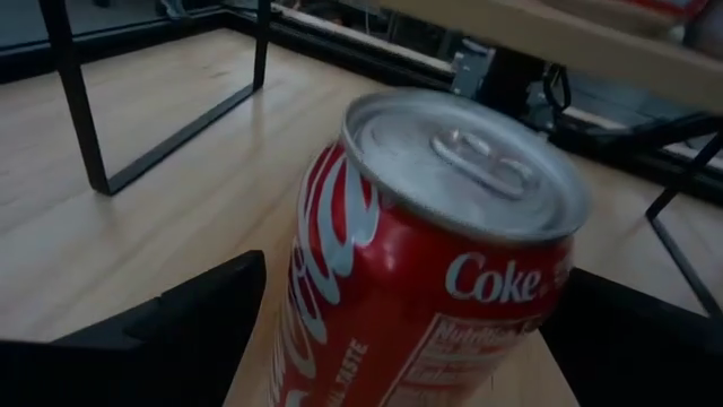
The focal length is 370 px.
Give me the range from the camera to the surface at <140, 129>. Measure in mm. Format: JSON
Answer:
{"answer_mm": 260}
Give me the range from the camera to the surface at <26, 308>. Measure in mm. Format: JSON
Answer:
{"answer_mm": 149}
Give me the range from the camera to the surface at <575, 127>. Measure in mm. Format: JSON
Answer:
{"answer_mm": 424}
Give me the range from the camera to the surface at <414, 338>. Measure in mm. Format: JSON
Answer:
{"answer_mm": 73}
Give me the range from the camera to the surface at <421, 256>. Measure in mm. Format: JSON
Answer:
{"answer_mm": 66}
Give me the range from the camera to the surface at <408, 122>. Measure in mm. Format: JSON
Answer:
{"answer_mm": 84}
